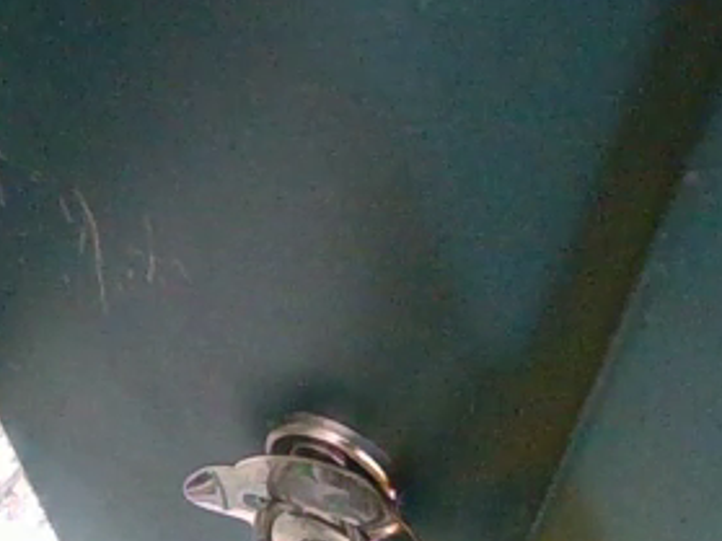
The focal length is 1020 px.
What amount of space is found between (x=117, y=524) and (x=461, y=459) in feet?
0.209

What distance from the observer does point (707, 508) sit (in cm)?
7.4

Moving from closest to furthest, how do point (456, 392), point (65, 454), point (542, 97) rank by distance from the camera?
1. point (542, 97)
2. point (456, 392)
3. point (65, 454)

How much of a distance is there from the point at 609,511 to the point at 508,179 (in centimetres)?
3.1

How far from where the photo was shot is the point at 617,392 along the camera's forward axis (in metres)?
0.069

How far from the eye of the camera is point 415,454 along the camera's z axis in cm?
8.4

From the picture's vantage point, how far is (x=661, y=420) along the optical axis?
2.74 inches

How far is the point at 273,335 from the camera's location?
81mm

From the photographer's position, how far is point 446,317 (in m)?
0.071

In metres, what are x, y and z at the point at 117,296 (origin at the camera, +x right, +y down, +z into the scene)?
(-0.021, 0.002, 0.087)

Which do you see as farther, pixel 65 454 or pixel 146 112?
pixel 65 454

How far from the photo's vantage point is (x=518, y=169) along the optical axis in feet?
0.194

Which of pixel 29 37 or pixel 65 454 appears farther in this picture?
pixel 65 454

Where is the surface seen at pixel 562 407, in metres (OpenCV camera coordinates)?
(0.014, 0.010, 0.072)

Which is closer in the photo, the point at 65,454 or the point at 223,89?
the point at 223,89

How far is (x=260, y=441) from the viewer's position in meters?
0.094

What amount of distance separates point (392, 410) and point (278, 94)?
0.098 ft

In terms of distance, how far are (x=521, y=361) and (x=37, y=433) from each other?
6.7 cm

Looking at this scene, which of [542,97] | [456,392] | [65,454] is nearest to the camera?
[542,97]

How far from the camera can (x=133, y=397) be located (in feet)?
0.325

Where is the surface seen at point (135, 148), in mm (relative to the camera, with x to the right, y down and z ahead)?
(-16, -9, 71)

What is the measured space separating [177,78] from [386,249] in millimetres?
18
